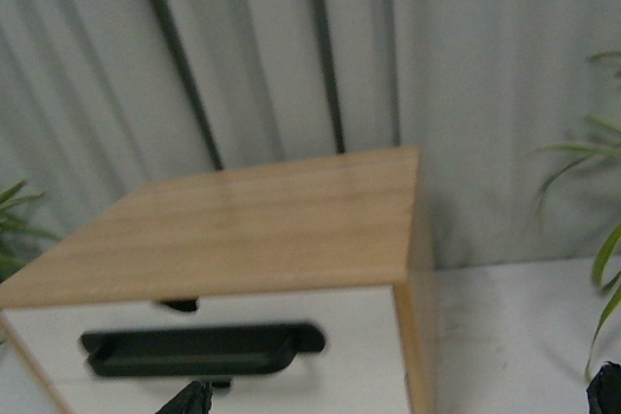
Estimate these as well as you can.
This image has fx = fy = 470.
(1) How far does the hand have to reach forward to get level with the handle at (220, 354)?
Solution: around 7.3in
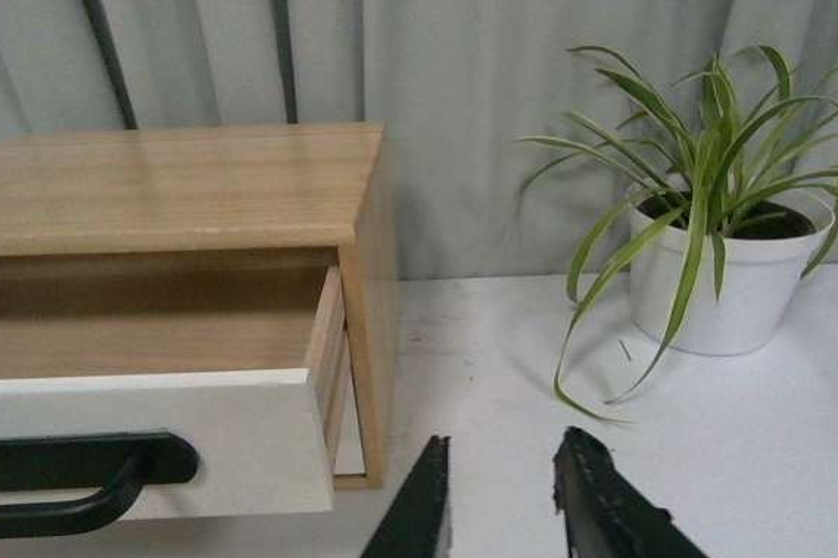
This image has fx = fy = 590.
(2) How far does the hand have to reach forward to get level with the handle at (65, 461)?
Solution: around 3.9in
